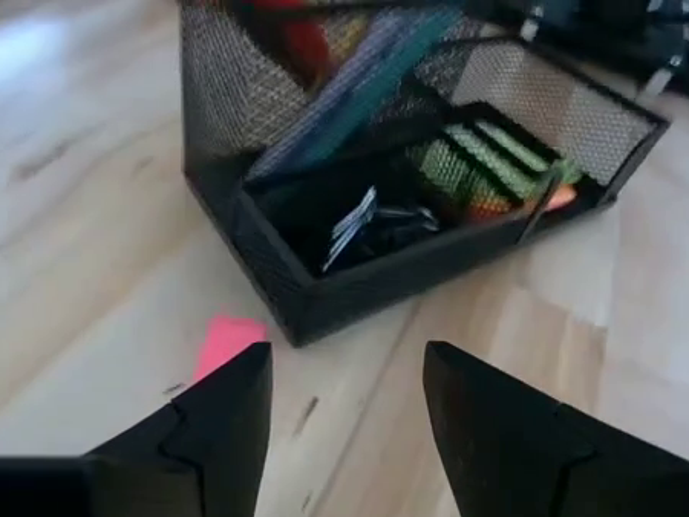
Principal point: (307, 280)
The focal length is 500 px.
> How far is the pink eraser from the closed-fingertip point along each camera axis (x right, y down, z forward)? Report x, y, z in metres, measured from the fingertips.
-0.036, 0.001, 0.073
